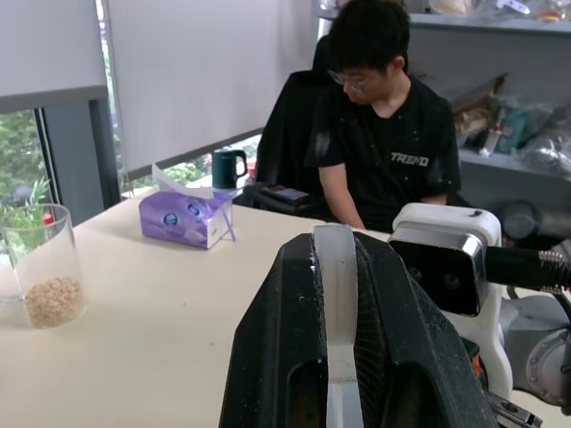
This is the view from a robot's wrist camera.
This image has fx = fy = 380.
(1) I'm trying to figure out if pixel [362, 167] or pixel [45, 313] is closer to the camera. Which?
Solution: pixel [45, 313]
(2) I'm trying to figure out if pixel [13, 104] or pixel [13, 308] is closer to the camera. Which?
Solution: pixel [13, 308]
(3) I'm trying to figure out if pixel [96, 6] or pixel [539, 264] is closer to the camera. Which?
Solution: pixel [539, 264]
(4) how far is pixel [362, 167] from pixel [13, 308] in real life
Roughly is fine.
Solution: 89 cm
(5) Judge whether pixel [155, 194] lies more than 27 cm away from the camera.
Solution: yep
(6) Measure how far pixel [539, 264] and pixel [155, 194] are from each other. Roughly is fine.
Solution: 54 cm
